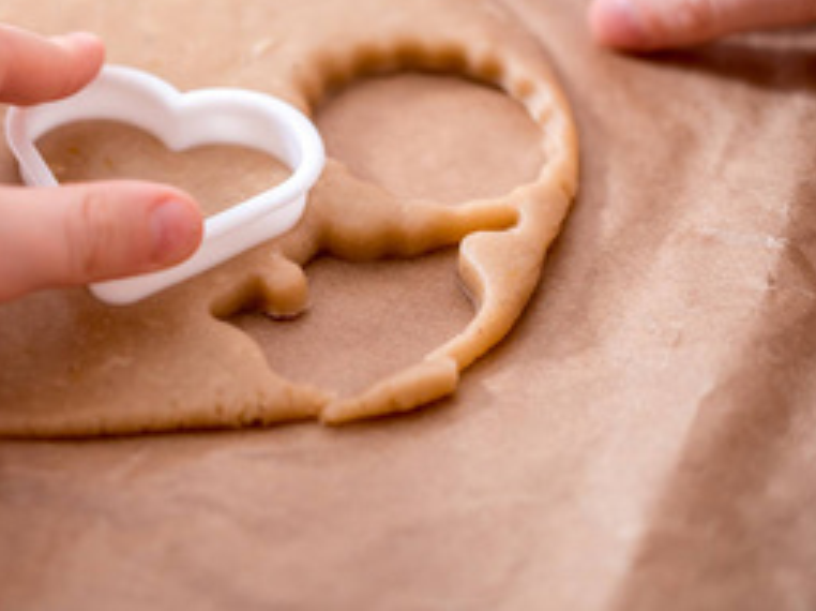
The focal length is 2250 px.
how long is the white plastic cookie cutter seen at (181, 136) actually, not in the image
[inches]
2.3 inches end to end.
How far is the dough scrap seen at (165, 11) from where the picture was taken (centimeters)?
It's 44.8 centimeters away.
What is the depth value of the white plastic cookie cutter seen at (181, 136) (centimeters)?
Its depth is about 41.7 centimeters.
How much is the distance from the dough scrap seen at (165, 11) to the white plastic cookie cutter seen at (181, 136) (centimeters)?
4.0 centimeters or so.
